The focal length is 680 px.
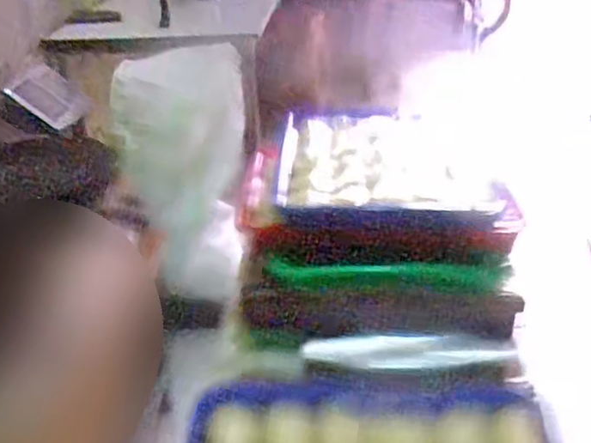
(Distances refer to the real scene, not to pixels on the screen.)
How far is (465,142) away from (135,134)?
151.8 cm

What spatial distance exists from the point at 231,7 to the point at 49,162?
3.502 ft

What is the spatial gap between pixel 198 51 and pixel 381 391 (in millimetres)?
1004

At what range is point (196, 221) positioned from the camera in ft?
5.95

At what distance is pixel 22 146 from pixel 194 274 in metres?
0.57

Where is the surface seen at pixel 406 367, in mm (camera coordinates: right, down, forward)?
(179, 235, 1099)

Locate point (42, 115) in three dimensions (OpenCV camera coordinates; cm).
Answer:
(-57.2, -24.0, 151.3)

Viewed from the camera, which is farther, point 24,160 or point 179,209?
point 179,209

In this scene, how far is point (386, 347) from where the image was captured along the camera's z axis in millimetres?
1110

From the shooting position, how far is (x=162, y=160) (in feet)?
5.80

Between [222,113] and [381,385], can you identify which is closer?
[381,385]

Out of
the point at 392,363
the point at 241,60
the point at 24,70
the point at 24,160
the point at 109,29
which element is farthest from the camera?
the point at 109,29

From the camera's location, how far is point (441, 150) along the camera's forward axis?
2.74 meters

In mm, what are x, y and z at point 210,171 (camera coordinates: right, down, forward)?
(-226, -134, 1802)

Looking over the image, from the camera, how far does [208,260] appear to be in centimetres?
177.9

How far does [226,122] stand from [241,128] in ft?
0.14

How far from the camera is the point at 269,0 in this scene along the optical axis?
7.518 feet

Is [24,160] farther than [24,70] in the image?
No

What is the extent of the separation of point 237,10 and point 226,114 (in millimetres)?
640

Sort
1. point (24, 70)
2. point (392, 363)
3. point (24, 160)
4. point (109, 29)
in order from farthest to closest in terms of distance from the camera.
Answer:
point (109, 29), point (24, 70), point (24, 160), point (392, 363)

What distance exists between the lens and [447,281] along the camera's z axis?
3.805ft

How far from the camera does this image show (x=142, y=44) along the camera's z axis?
65.71 inches

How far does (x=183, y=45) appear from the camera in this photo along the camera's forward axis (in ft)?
5.57
